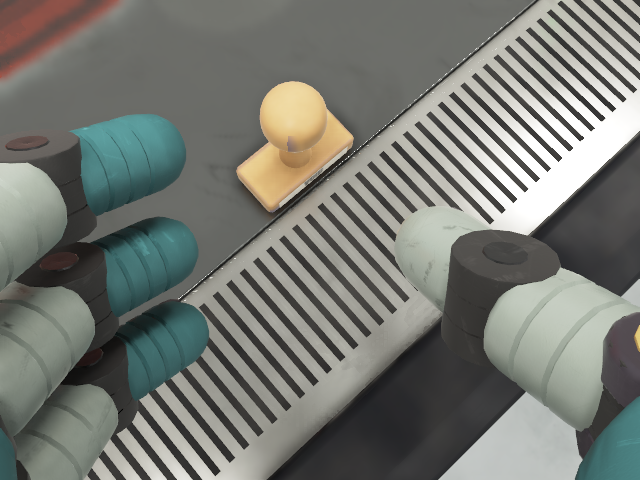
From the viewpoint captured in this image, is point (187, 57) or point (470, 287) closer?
point (470, 287)

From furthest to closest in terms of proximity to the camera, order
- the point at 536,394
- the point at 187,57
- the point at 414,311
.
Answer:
the point at 187,57
the point at 414,311
the point at 536,394

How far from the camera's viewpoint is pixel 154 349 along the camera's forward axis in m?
0.196

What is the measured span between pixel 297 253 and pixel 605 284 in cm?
16.3

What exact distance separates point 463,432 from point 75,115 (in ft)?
0.897

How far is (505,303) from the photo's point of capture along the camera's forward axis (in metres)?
0.153

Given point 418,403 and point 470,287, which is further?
point 418,403

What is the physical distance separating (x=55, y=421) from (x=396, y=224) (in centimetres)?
20.5

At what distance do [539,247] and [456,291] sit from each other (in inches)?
1.14

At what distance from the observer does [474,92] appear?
33.6cm

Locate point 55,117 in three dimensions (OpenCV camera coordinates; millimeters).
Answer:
(-152, -70, 324)

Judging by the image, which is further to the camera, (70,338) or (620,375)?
(70,338)

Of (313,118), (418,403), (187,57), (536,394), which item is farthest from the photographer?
(187,57)

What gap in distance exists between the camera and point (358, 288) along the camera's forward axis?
1.013 ft

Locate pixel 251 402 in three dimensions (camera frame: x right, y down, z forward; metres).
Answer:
(-0.036, 0.085, 0.294)

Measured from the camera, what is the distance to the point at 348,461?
0.882 feet

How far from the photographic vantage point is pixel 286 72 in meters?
0.334

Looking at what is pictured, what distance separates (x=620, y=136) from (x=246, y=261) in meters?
0.231

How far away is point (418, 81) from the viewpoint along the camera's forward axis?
335 millimetres

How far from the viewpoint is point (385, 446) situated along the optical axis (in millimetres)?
270

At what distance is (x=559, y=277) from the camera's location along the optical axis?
0.155 meters

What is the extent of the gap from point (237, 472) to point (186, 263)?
0.146 m

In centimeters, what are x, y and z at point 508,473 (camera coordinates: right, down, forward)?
(33.8, 41.9, 101.1)
